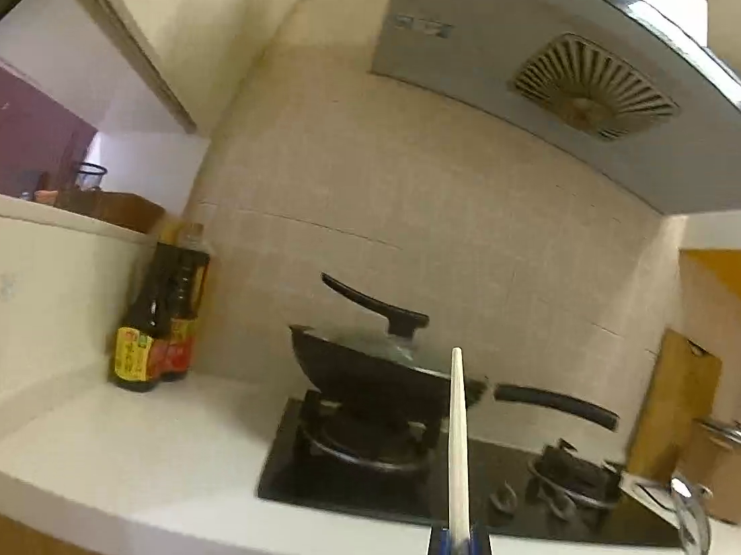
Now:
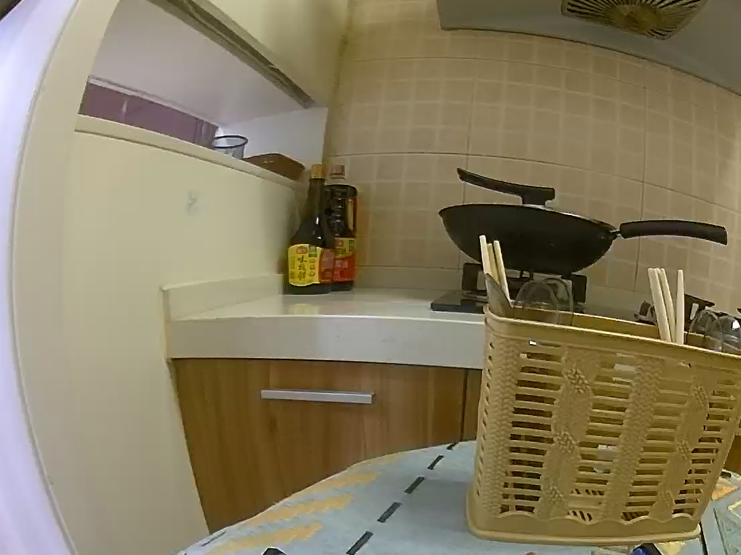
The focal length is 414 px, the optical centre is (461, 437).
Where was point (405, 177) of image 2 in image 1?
[270, 246]
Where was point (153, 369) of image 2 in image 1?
out of view
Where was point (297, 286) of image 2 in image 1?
[122, 379]
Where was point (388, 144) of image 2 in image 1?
[262, 201]
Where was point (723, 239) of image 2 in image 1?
[612, 425]
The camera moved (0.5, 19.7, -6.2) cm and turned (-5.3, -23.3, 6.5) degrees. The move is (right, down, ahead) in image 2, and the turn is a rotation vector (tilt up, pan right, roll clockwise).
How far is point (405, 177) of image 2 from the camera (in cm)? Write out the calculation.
Match in image 1: (270, 246)
Lens distortion: too large to triangulate
Depth by eye ≈ 86.1 cm
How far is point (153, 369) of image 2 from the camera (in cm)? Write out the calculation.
Match in image 1: out of view, so can't triangulate
Depth by eye ≈ 41.5 cm
